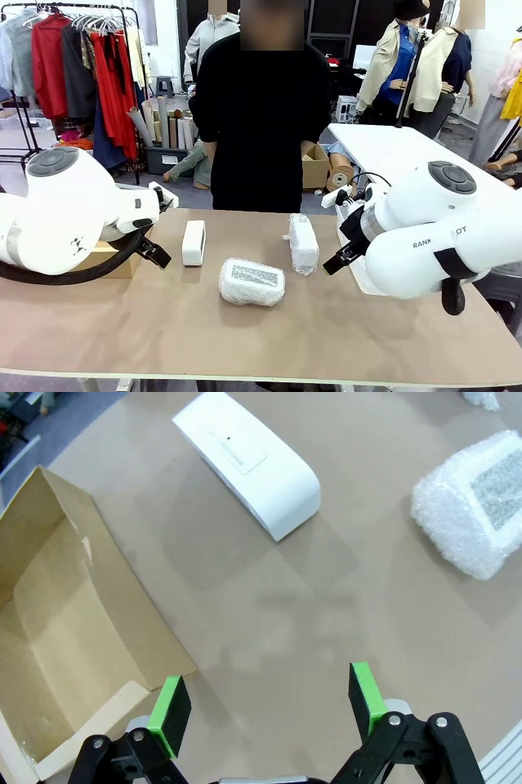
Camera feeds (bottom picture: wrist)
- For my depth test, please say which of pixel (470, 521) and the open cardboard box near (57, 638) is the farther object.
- The open cardboard box near (57, 638)
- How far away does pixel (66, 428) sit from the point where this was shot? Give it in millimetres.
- Approx. 1496 millimetres
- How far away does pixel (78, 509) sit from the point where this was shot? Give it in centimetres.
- Approx. 23.2 centimetres
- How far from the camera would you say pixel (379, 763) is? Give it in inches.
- Approx. 2.9 inches
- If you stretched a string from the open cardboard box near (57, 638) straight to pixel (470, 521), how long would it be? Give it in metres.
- Approx. 0.410 metres
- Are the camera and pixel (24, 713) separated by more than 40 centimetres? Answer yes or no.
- No
